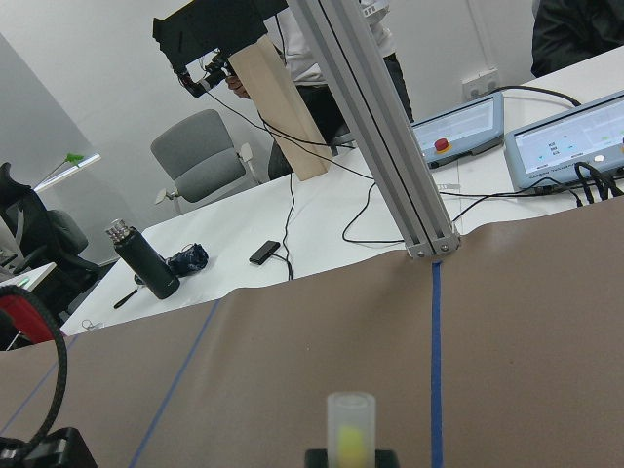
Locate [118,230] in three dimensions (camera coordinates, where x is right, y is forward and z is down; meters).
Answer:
(-0.463, 1.075, -0.004)

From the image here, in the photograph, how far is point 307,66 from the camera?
1.564 meters

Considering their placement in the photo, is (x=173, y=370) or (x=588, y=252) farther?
(x=173, y=370)

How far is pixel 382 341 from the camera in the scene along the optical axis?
1.754 ft

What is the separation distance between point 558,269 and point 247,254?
0.776m

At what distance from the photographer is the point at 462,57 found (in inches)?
89.01

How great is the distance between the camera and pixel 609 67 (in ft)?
3.222

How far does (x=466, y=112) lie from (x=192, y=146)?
6.008 feet

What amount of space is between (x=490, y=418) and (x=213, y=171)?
2.351 metres

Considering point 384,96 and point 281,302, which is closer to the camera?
point 384,96

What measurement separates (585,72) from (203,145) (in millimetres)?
2000

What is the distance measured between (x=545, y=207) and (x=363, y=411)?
70.1cm

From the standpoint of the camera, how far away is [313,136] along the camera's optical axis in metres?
1.287

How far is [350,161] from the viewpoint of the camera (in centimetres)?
127.6

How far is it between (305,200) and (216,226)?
0.330 metres

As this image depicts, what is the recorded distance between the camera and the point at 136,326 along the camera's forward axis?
0.877m

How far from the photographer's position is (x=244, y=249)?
1.165 metres

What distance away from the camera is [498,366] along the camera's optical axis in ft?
1.432

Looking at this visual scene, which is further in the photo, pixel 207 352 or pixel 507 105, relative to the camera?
pixel 507 105

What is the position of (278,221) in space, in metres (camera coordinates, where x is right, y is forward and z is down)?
(-0.090, 1.199, -0.028)

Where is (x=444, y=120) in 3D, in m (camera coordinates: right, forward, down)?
(0.326, 1.111, -0.277)

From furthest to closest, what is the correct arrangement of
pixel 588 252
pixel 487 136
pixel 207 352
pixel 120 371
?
1. pixel 487 136
2. pixel 120 371
3. pixel 207 352
4. pixel 588 252

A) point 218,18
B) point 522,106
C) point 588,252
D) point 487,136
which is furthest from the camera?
point 218,18
